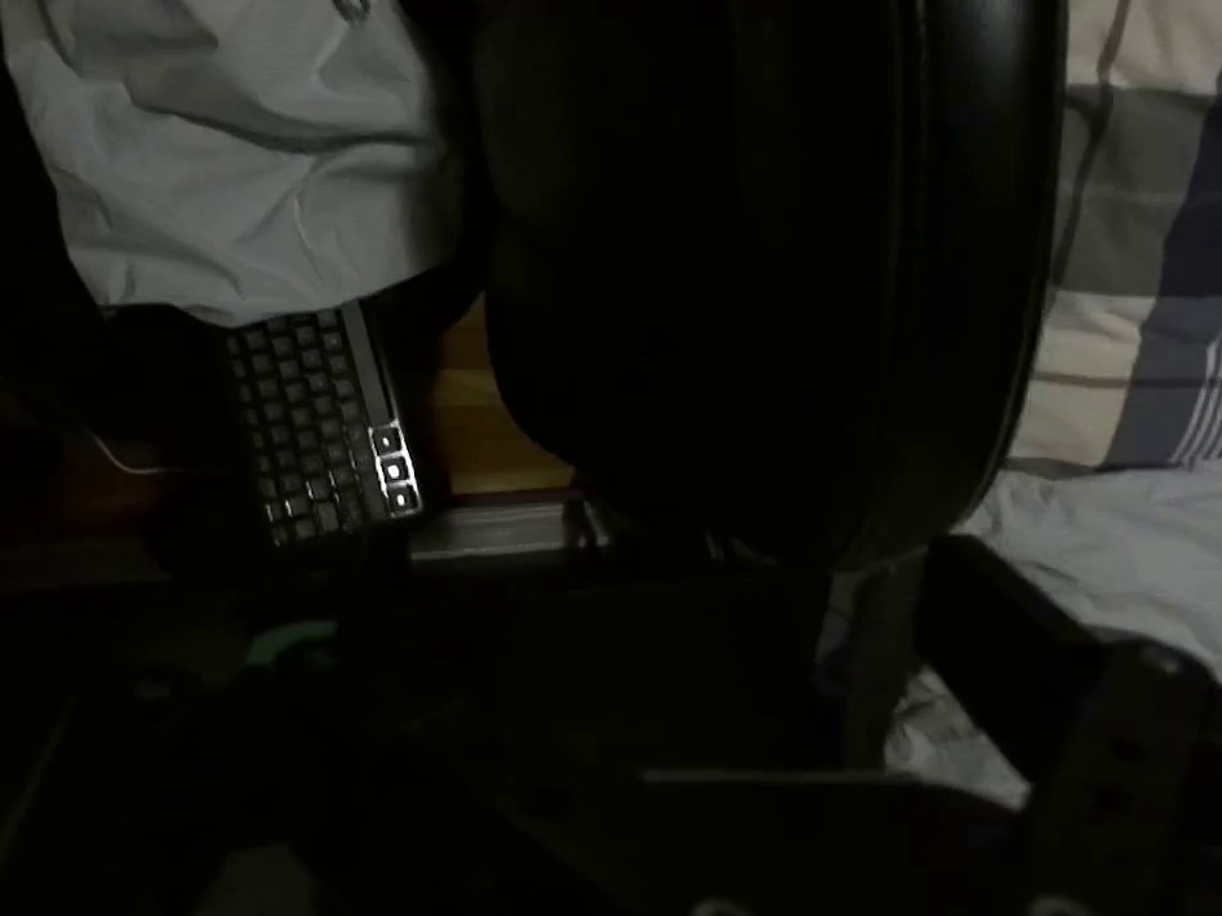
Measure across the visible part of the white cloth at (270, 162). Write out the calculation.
Physical size ≈ 31.7 cm
Edge pixels: (47, 162), (458, 162)
Apparent size = 458 - 47 = 411 px
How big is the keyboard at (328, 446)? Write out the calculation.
Physical size ≈ 17.6 cm
Edge pixels: (299, 315), (349, 535)
Apparent size = √((349 - 299)² + (535 - 315)²) = 226 px
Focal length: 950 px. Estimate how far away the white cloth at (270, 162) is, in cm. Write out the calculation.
Depth = focal length · physical size / apparent size = 950 · 31.7 / 411 = 73.3 cm
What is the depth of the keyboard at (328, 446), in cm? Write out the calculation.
Depth = focal length · physical size / apparent size = 950 · 17.6 / 226 = 74.0 cm
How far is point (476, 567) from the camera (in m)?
1.48
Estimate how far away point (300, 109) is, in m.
0.69
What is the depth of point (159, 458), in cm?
142.1
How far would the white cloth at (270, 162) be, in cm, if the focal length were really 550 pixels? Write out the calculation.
Depth = focal length · physical size / apparent size = 550 · 31.7 / 411 = 42.4 cm
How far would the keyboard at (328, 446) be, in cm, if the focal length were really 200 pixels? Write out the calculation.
Depth = focal length · physical size / apparent size = 200 · 17.6 / 226 = 15.6 cm
